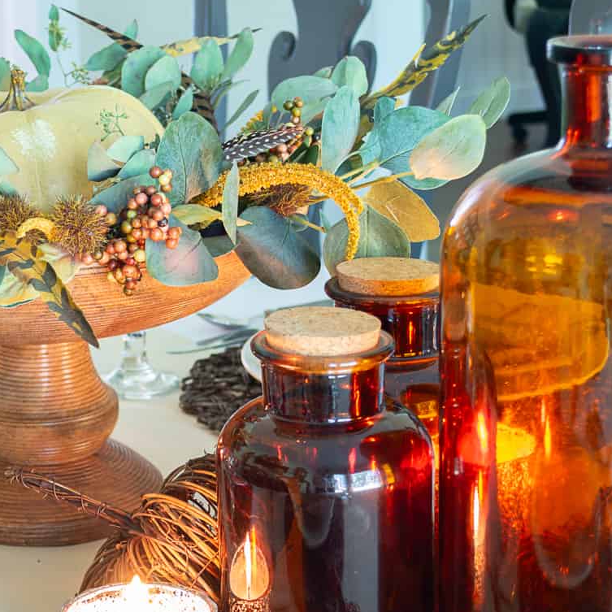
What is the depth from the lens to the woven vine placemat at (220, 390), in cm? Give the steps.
Edge pixels: (179, 405), (240, 349)
Real span across the line of sight: about 6.5 cm
Apparent span = sqrt((240 - 179)^2 + (405 - 349)^2) = 83 px
Focal length: about 1280 px
Depth = focal length * real span / apparent span = 1280 * 6.5 / 83 = 100.2 cm
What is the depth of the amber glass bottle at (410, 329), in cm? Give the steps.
Edge pixels: (435, 263), (435, 445)
Real span across the line of sight: about 8.6 cm
Apparent span = 445 - 263 = 182 px
Depth = focal length * real span / apparent span = 1280 * 8.6 / 182 = 60.5 cm
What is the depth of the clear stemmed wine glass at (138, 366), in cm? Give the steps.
Edge pixels: (126, 335), (169, 394)
Real span across the line of sight: about 6.1 cm
Apparent span = sqrt((169 - 126)^2 + (394 - 335)^2) = 73 px
Depth = focal length * real span / apparent span = 1280 * 6.1 / 73 = 107.0 cm
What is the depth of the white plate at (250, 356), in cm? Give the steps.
Edge pixels: (249, 337), (260, 382)
Real span across the line of sight: about 3.2 cm
Apparent span = sqrt((260 - 249)^2 + (382 - 337)^2) = 46 px
Depth = focal length * real span / apparent span = 1280 * 3.2 / 46 = 89.0 cm
